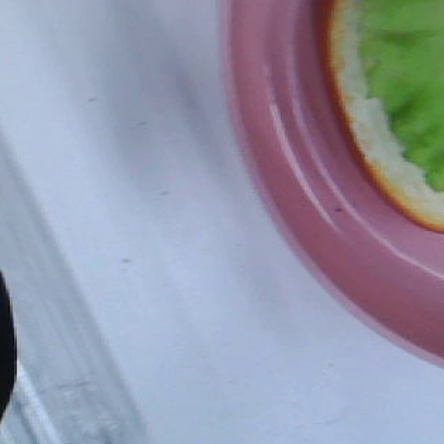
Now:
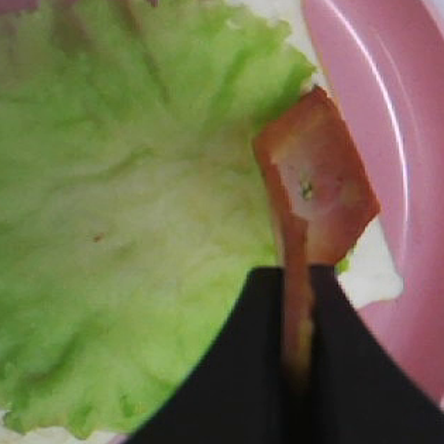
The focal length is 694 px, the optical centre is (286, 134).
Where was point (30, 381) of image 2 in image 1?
[442, 155]
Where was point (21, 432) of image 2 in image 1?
[434, 190]
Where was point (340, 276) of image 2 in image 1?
out of view
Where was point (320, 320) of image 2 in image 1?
on the gripper
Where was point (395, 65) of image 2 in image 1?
out of view
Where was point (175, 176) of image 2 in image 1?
out of view
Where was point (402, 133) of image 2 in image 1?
out of view
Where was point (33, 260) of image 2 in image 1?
out of view
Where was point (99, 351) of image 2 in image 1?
out of view
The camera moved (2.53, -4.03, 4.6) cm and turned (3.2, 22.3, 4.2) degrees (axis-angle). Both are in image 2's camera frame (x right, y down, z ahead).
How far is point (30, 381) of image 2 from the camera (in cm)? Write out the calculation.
In image 1: (442, 155)
Lens distortion: small
With the camera's turn undone = (442, 155) rotated by (-3.2, -22.3, -4.2) degrees = (171, 192)
Parallax in y = 192 - 381 = -189 px
Pixels from centre = 192 - 134 = 58 px
Depth = (focal length * move down - pixels from centre * move ahead) / parallax = (694 * (-4.03) - 58 * 4.6) / (-189) = (-2796.82 - 266.8) / (-189) = -3063.62 / (-189) = 16.2 cm
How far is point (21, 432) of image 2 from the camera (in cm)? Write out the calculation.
In image 1: (434, 190)
Lens distortion: small
With the camera's turn undone = (434, 190) rotated by (-3.2, -22.3, -4.2) degrees = (166, 228)
Parallax in y = 228 - 432 = -204 px
Pixels from centre = 228 - 134 = 94 px
Depth = (focal length * move down - pixels from centre * move ahead) / parallax = (694 * (-4.03) - 94 * 4.6) / (-204) = (-2796.82 - 432.4) / (-204) = -3229.22 / (-204) = 15.8 cm
